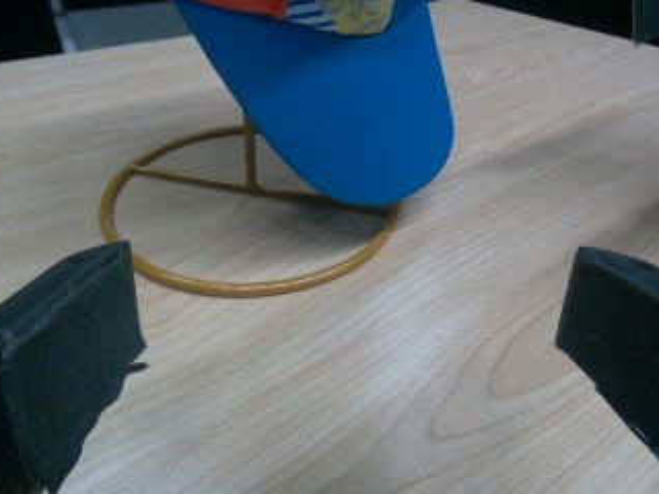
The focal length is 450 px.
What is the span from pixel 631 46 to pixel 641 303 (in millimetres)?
583

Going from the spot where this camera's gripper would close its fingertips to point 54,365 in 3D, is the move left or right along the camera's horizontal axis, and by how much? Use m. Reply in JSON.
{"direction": "left", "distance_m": 0.044}

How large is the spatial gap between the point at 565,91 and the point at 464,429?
14.02 inches

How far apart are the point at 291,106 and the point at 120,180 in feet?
0.43

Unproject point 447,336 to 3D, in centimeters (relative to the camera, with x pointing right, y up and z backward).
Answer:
(4.6, -3.5, -17.7)

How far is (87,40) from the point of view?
1.46 m

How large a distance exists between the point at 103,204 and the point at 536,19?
606 millimetres

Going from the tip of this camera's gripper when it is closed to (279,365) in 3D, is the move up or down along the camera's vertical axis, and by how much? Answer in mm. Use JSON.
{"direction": "down", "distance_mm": 36}

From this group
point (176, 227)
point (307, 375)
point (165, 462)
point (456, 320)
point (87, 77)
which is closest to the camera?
point (165, 462)

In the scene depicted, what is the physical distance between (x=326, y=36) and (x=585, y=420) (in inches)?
6.59

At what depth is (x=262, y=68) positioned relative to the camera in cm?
16.5

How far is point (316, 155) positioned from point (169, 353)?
0.09 metres

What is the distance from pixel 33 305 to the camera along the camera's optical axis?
6.4 cm

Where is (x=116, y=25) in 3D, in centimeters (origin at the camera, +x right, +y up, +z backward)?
(-73.0, 75.8, -148.5)

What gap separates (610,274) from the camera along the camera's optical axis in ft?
0.25

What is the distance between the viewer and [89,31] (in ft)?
4.75

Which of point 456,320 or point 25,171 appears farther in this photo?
point 25,171

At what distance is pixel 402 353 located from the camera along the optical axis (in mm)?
170

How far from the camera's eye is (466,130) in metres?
0.33

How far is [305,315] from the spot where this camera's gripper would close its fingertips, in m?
0.07

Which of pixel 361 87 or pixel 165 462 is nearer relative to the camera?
pixel 165 462

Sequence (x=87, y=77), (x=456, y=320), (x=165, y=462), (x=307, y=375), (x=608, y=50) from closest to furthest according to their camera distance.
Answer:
(x=165, y=462) < (x=307, y=375) < (x=456, y=320) < (x=87, y=77) < (x=608, y=50)

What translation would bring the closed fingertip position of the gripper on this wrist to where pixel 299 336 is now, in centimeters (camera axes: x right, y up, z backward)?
(-1.6, -2.7, -5.9)

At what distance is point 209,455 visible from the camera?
135mm

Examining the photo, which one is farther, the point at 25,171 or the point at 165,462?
the point at 25,171

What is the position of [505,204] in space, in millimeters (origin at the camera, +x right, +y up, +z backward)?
(97, 23, -253)

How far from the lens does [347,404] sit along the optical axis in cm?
15.2
